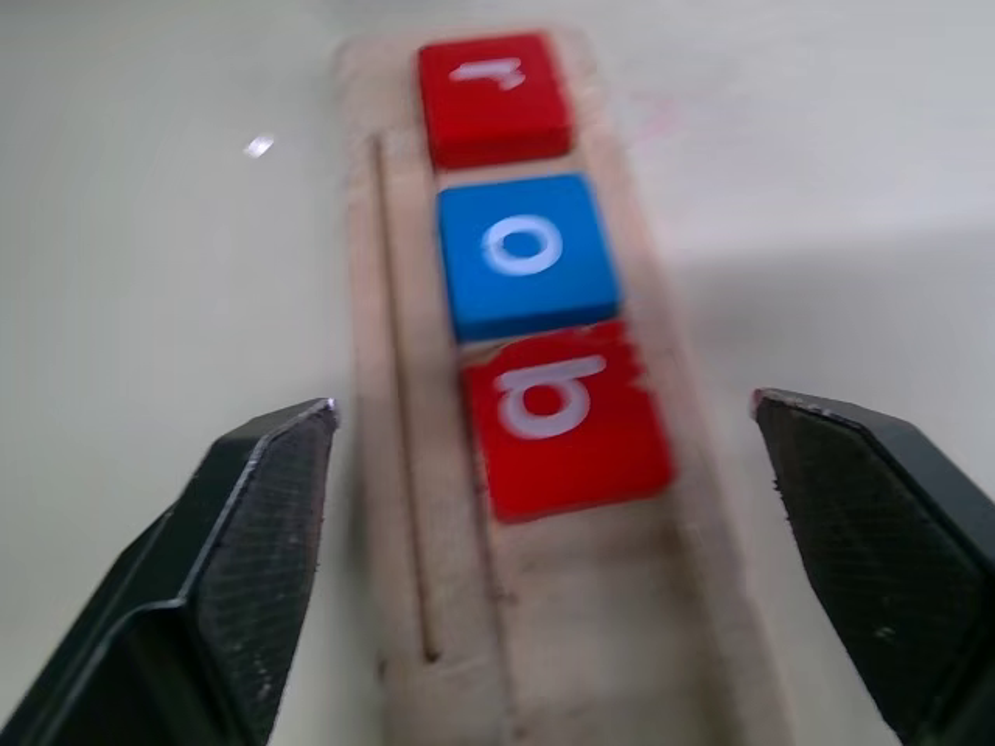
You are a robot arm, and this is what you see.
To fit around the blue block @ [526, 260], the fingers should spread 3.2 centimeters.
